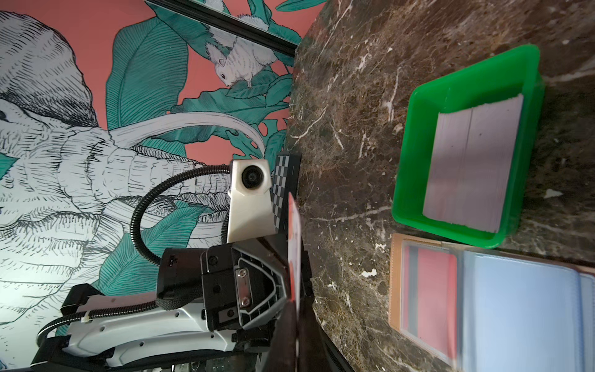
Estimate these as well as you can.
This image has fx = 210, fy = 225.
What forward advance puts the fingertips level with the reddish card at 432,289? 83 mm
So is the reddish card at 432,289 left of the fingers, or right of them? Right
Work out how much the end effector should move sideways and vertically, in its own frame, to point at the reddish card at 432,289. 135 mm to the right and 85 mm down
